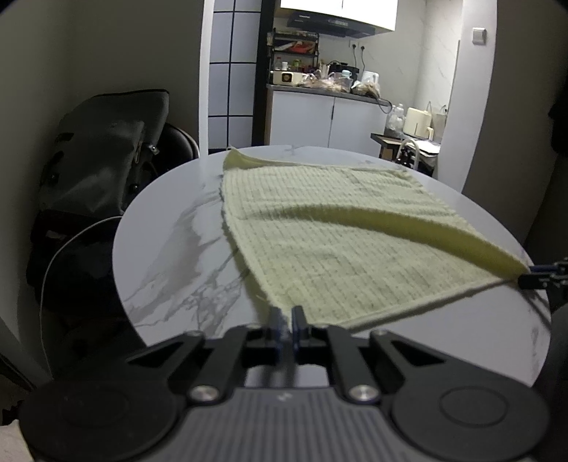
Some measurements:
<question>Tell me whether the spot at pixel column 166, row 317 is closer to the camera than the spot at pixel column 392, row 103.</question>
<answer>Yes.</answer>
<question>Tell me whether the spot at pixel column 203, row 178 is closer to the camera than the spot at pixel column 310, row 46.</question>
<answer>Yes.</answer>
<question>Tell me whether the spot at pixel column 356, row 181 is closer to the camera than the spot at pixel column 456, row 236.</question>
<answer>No.</answer>
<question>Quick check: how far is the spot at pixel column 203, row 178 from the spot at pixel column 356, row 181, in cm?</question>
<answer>23 cm.</answer>
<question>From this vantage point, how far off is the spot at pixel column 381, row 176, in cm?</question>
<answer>43 cm.</answer>
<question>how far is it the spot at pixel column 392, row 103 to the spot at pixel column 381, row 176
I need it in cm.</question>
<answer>246 cm.</answer>
